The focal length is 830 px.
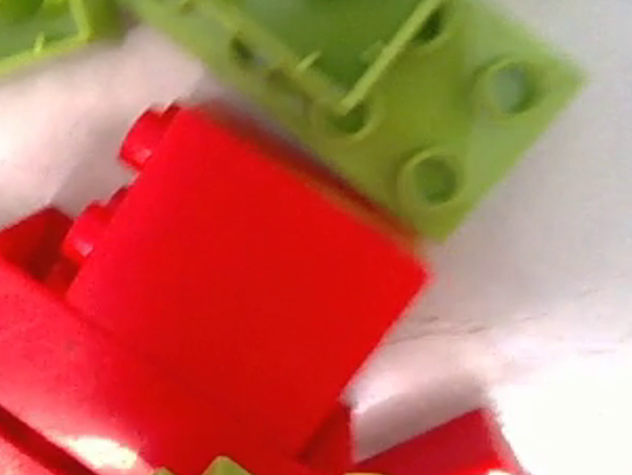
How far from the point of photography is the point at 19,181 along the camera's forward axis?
0.452 ft

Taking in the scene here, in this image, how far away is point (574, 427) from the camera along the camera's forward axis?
0.467ft

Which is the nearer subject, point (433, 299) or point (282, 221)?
point (282, 221)

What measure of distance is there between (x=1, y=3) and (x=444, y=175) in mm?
69

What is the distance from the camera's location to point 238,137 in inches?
4.25

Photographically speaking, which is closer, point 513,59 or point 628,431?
point 513,59

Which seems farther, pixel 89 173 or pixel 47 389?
pixel 89 173

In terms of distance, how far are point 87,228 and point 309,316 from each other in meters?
0.033

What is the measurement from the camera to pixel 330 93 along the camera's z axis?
10.2 centimetres

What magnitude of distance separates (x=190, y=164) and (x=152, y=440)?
0.127 feet

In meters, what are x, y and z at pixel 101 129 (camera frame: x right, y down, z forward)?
(-0.036, -0.018, 0.136)

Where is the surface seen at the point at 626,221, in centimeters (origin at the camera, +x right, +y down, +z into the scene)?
(4.6, -0.3, 13.5)

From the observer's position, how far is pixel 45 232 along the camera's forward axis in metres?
0.127

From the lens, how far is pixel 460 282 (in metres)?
0.138

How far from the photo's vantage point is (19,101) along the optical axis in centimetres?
13.5

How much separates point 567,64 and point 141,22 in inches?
2.54

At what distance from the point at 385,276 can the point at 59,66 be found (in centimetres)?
6.7

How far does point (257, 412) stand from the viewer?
112 mm

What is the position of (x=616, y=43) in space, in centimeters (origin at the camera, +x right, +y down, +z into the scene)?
(4.3, -2.9, 13.0)

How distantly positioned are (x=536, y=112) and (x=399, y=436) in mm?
58

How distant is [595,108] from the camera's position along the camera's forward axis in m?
0.132
